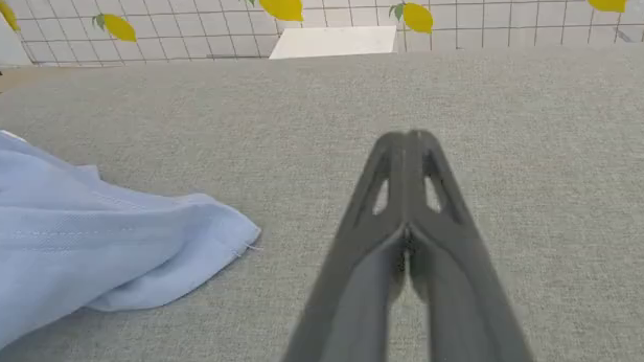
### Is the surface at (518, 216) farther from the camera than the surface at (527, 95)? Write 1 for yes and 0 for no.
0

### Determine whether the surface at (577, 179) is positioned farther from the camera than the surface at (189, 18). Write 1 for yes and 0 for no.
0

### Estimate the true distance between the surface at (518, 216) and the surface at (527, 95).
11.3 cm

